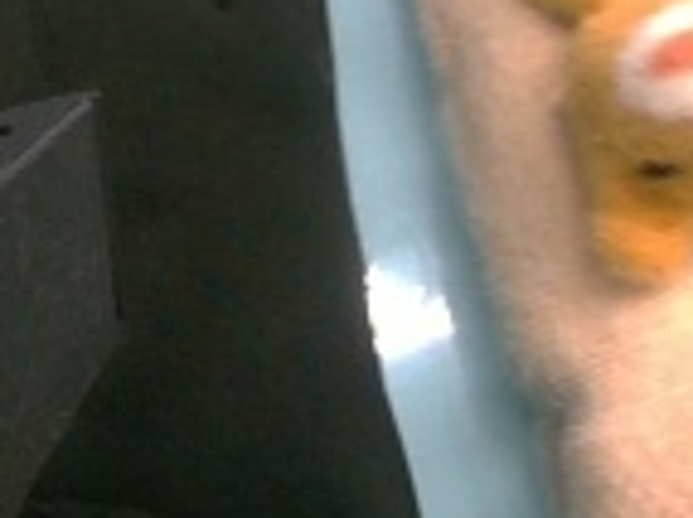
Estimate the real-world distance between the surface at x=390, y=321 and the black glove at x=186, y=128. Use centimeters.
Looks like 5.0 centimeters.
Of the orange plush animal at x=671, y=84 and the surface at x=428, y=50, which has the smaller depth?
The nearer one is the orange plush animal at x=671, y=84.
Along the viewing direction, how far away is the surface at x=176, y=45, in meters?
Depth: 0.170 meters.
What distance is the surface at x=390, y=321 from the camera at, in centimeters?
18.7 centimeters.
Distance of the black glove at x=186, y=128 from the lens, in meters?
The camera is 0.165 meters from the black glove at x=186, y=128.
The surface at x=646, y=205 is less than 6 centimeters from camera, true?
no
